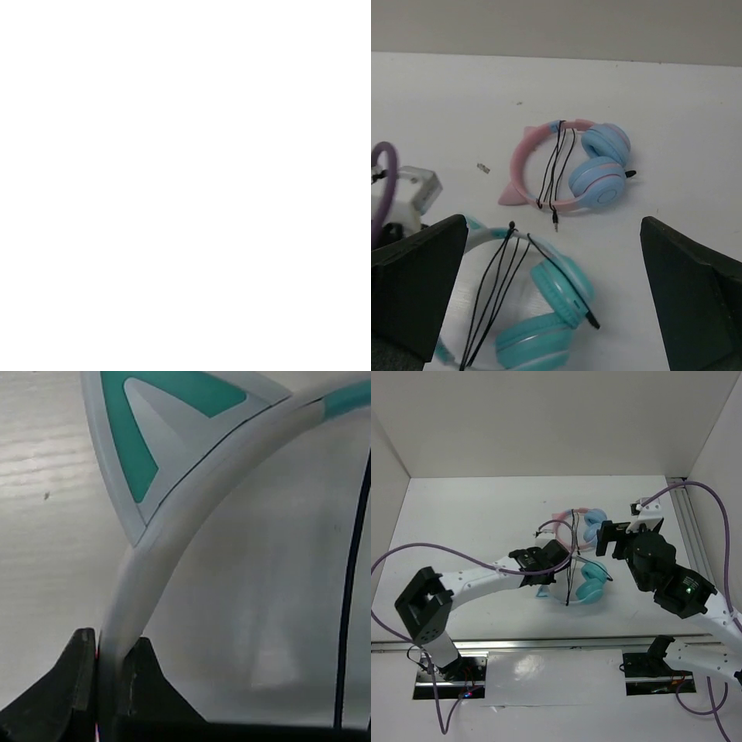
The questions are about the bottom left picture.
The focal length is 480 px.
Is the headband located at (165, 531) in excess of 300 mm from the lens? Nope
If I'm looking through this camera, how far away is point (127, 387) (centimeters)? Approx. 11.7 cm
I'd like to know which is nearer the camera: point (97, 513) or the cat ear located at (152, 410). The cat ear located at (152, 410)
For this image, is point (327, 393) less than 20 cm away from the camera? Yep
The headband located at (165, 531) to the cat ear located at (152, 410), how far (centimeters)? Approx. 2.9 cm
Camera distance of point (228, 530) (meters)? Approx. 0.214 m
